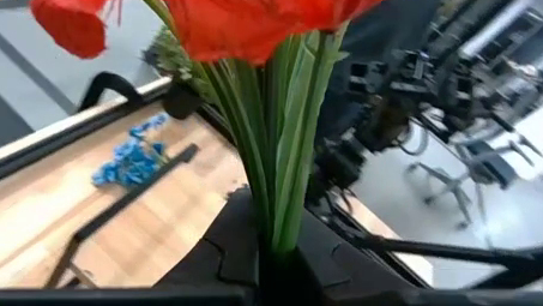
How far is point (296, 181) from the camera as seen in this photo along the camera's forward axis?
8.8 cm

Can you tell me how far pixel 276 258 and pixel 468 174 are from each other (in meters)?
4.065

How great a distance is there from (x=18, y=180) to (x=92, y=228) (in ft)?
0.735

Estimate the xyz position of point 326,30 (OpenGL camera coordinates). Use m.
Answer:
(0.010, 0.023, -0.074)

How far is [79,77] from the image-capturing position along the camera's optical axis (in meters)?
1.902

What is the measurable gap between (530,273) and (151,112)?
29.23 inches

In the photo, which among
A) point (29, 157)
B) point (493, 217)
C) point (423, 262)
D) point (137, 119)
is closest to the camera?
point (29, 157)

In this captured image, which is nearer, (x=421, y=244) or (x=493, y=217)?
(x=421, y=244)

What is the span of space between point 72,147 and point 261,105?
0.576 meters

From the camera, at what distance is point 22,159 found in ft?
1.623

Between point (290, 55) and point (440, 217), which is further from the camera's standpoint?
point (440, 217)

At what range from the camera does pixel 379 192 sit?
2.968 meters

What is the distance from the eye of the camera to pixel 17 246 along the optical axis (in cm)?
43.3

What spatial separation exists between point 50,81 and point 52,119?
26.4 centimetres

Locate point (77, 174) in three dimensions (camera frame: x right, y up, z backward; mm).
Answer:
(-287, -32, -545)

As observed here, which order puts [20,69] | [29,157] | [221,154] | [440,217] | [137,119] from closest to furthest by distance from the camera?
[29,157], [137,119], [221,154], [20,69], [440,217]

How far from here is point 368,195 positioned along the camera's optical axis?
9.368 feet

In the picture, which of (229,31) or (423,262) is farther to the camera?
(423,262)

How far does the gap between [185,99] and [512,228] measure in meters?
3.798

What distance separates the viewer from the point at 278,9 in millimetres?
69

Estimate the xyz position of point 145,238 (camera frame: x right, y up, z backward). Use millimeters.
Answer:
(-126, -85, -378)

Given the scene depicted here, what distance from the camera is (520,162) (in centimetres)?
346.9

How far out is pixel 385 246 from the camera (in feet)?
2.686
